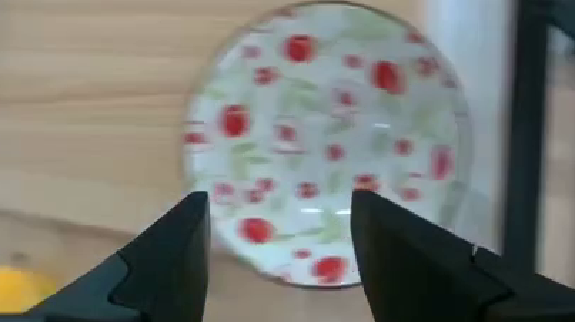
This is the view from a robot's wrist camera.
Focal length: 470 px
Q: Can you tell me the distance from the gripper's fingers to the red-flowered bowl at (326, 143), in metres? Format: JSON
A: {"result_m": 0.121}
